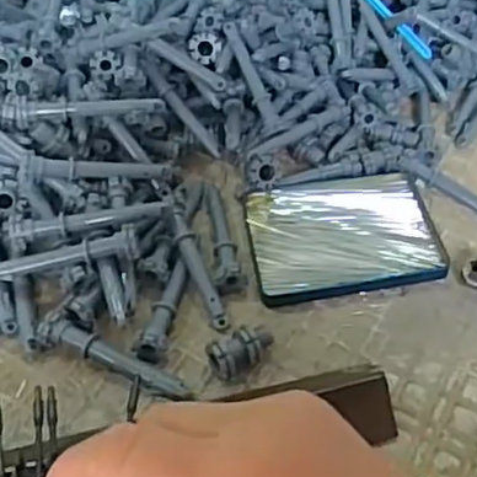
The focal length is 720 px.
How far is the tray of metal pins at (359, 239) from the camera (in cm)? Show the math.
Opposite edges: (250, 250), (432, 220)
Physical span ~ 12.9 cm
Span in pixels = sqrt((432 - 250)**2 + (250 - 220)**2) = 184 px
Depth = focal length * physical span / span in pixels = 720 * 12.9 / 184 = 50.5 cm
